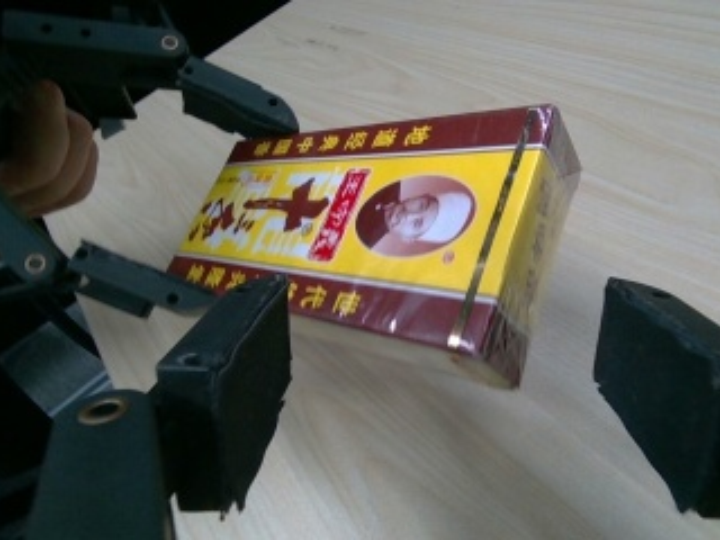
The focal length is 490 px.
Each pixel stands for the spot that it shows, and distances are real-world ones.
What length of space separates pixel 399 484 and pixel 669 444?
111 mm

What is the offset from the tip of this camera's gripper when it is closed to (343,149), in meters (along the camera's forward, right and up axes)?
(0.030, -0.022, 0.041)

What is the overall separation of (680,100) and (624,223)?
8.7 cm

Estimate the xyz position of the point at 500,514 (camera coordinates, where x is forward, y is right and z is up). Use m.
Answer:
(0.149, 0.044, -0.076)

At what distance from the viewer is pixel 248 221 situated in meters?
0.153

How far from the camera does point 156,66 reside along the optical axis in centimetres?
16.3

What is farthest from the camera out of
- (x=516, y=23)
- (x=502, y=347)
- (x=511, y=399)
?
(x=516, y=23)

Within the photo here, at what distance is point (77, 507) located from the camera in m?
0.051

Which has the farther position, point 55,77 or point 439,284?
point 55,77

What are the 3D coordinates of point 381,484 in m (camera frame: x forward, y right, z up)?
(0.169, 0.008, -0.075)

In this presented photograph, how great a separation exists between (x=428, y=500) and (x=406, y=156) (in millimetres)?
111

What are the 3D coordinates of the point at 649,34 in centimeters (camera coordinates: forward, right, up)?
(27.2, 16.9, 13.7)

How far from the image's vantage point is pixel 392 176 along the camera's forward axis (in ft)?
0.407

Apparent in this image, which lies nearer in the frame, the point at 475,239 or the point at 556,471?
the point at 475,239

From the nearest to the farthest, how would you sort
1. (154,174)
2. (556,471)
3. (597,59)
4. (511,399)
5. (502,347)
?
(502,347) → (556,471) → (511,399) → (597,59) → (154,174)

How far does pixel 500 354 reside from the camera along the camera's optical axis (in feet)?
0.314

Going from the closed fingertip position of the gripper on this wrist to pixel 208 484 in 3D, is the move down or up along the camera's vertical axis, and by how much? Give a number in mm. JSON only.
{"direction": "down", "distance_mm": 23}

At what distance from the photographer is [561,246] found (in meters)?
0.203

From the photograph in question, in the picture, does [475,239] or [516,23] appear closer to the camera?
[475,239]

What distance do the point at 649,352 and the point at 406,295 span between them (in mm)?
47

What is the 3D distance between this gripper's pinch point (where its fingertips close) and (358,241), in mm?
24

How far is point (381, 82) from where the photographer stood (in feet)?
1.146

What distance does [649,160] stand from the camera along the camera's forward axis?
214mm

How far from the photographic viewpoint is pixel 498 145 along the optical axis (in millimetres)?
109

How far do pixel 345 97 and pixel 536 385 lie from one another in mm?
258

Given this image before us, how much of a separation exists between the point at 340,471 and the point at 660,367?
0.130 metres

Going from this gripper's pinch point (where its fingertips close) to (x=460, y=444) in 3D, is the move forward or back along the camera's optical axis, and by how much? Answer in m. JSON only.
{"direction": "forward", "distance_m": 0.056}
